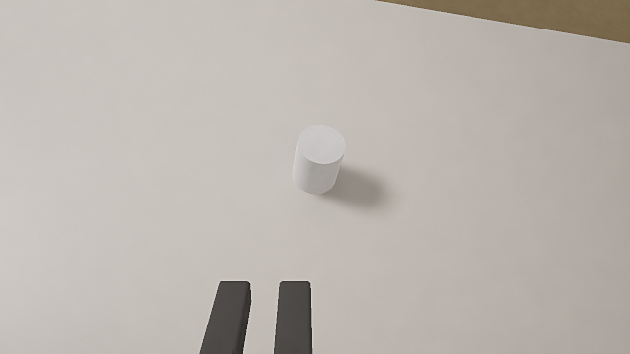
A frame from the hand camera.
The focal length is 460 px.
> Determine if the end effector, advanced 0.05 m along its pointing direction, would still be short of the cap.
yes
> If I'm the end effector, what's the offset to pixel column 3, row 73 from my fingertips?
0.170 m left, then 0.029 m up, then 0.178 m forward
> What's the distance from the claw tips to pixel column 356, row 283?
0.115 m
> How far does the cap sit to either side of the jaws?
0.018 m right
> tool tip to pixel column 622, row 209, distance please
0.254 m
